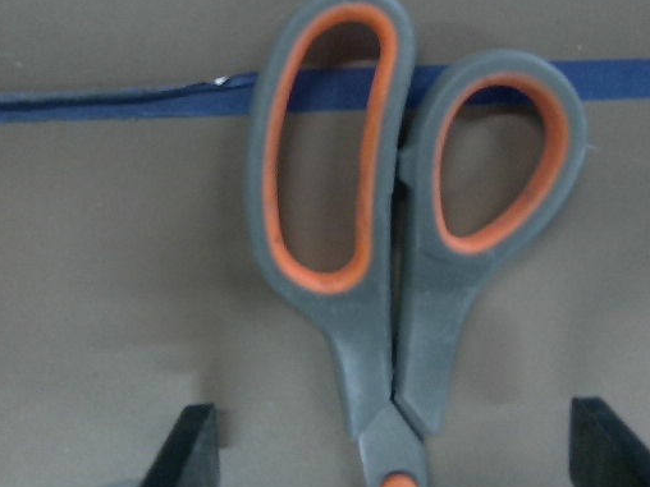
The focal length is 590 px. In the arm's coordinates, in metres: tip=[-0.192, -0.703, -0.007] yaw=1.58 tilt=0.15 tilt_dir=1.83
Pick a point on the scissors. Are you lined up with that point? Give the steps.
Scissors: at (392, 363)
Where the gripper would land: (389, 413)
Gap right in the image ~ -0.002 m
Gap up in the image ~ 0.018 m
Image right, in the arm's axes = (cos(yaw), sin(yaw)) = (cos(1.58), sin(1.58)) = (-0.009, 1.000)
Image up, in the arm's axes = (-sin(yaw), cos(yaw)) = (-1.000, -0.009)
Move = gap right * image right + gap up * image up = -0.002 * (-0.009, 1.000) + 0.018 * (-1.000, -0.009) = (-0.018, -0.002) m
Target = tip + move = (-0.192, -0.703) + (-0.018, -0.002) = (-0.210, -0.705) m
Length of the move = sqrt((-0.018)**2 + (-0.002)**2) = 0.018 m
Lined up (within 0.02 m)? 0.018 < 0.02, so yes
